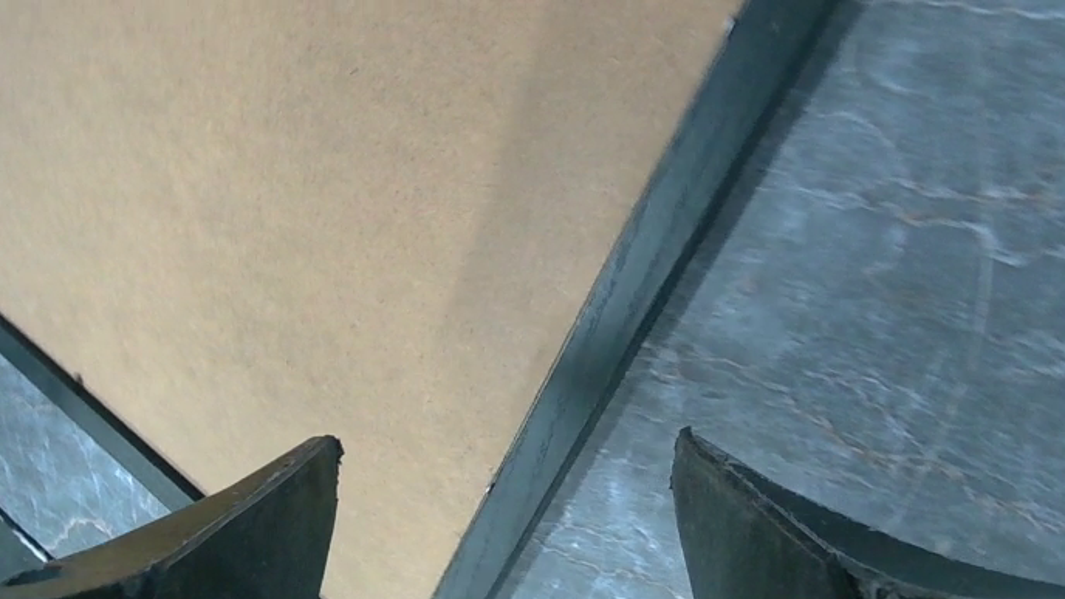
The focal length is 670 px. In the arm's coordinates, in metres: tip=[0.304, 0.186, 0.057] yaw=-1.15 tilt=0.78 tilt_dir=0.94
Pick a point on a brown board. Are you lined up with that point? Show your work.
Brown board: at (279, 200)
Spot straight below the gripper: (579, 398)
Error right in the picture ≈ -0.100 m
Error up in the picture ≈ 0.056 m
Picture right, in the arm's axes = (cos(yaw), sin(yaw)) = (cos(-1.15), sin(-1.15)) = (0.408, -0.913)
Picture up, in the arm's axes = (-sin(yaw), cos(yaw)) = (0.913, 0.408)
Move = error right × picture right + error up × picture up = -0.100 × (0.408, -0.913) + 0.056 × (0.913, 0.408) = (0.010, 0.114) m
Goal = tip + move = (0.304, 0.186) + (0.010, 0.114) = (0.314, 0.300) m
Length of the move = √(0.010² + 0.114²) = 0.114 m
Lined up (within 0.02 m)? 0.114 ≥ 0.02, so no
